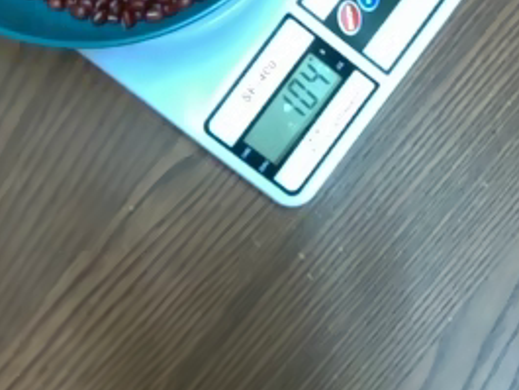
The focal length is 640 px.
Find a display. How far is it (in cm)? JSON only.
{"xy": [298, 102], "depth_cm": 30.0}
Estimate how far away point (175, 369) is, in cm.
31.2
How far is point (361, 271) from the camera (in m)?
0.315
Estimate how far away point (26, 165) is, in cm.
31.5
